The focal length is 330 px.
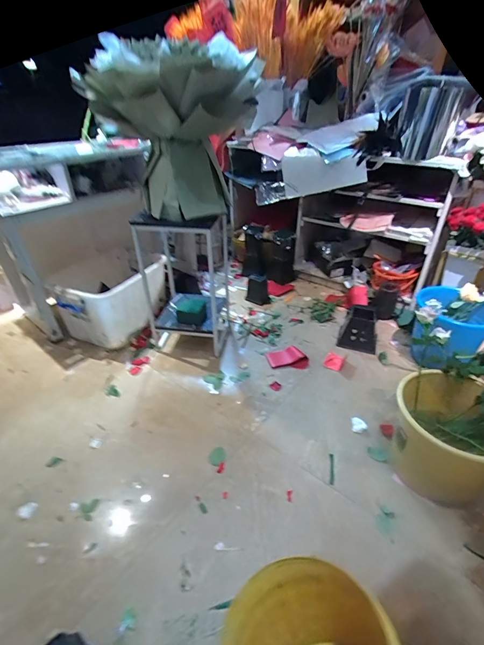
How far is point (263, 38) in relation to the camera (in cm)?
218.5

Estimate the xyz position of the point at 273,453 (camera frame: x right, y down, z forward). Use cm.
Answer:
(10.8, 44.1, 111.0)

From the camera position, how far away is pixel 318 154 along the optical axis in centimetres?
191.8

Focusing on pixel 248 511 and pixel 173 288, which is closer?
pixel 248 511

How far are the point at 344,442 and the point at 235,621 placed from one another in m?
0.692

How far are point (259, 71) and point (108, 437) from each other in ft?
4.582

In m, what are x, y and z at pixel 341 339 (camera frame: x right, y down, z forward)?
(0.479, 0.084, 1.591)

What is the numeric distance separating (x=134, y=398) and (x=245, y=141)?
189.9 centimetres

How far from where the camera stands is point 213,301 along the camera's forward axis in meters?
1.531

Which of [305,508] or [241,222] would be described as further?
[241,222]

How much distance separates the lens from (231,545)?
34.85 inches

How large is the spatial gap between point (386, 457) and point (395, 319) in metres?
0.910

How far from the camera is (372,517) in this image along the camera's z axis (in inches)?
36.84

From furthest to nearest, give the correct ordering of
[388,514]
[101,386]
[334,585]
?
[101,386], [388,514], [334,585]

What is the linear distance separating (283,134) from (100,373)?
176.0 cm

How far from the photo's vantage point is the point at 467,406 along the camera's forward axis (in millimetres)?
1074

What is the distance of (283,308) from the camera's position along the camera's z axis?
194.8 cm

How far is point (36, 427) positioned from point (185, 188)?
1061 millimetres

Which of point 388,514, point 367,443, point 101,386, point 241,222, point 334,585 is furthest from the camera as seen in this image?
point 241,222

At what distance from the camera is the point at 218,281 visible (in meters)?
2.285

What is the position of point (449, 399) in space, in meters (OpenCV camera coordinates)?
(0.698, 0.259, 1.106)

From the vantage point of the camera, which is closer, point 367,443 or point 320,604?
point 320,604

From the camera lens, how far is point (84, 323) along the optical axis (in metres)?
1.615
